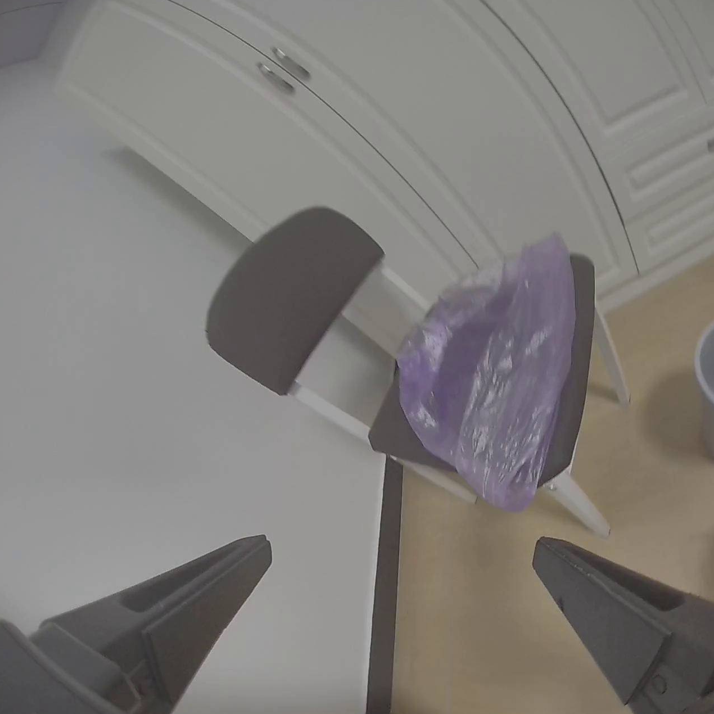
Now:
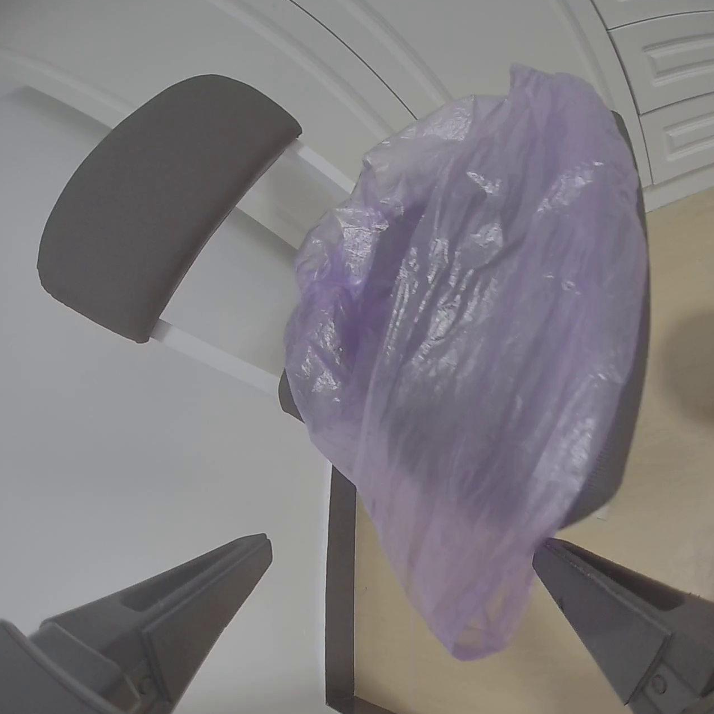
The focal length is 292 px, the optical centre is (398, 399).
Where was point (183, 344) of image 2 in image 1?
[308, 399]
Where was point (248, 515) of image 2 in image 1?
[315, 540]
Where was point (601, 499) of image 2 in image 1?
[562, 465]
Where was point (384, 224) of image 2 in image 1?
[449, 334]
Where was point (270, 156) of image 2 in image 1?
[366, 273]
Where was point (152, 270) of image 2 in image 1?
[295, 347]
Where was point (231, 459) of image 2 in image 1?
[305, 492]
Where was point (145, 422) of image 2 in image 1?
[241, 455]
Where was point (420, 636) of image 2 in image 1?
[456, 650]
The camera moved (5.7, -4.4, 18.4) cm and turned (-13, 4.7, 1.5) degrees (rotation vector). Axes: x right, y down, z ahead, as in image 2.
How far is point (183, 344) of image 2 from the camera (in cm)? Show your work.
Same point in image 1: (308, 399)
Lens distortion: too large to triangulate
Depth ≈ 30.1 cm
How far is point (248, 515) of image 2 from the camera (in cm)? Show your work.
Same point in image 1: (315, 540)
Lens distortion: too large to triangulate
Depth ≈ 57.0 cm
